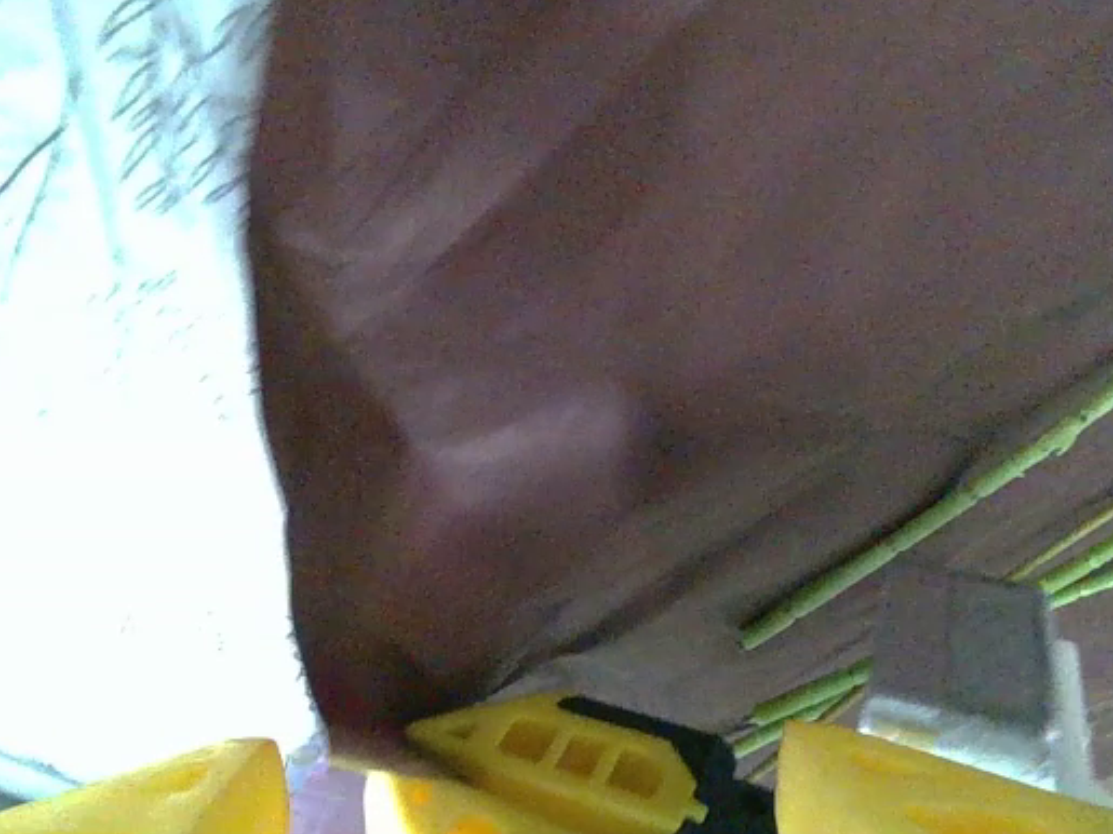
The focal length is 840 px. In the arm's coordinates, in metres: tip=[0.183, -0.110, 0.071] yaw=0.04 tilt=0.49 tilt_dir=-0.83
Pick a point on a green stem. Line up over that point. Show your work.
Green stem: at (1109, 400)
Where the gripper would land: (390, 404)
Gap right in the image ≈ 0.167 m
Gap up in the image ≈ -0.045 m
Image right, in the arm's axes = (cos(yaw), sin(yaw)) = (cos(0.04), sin(0.04)) = (0.999, 0.040)
Image up, in the arm's axes = (-sin(yaw), cos(yaw)) = (-0.040, 0.999)
Move = gap right * image right + gap up * image up = 0.167 * (0.999, 0.040) + (-0.045) * (-0.040, 0.999) = (0.169, -0.038) m
New position = tip + move = (0.183, -0.110) + (0.169, -0.038) = (0.352, -0.148) m
Distance to move = sqrt(0.169^2 + (-0.038)^2) = 0.173 m
Lined up to begin with (within 0.02 m)? 0.173 >= 0.02, so no
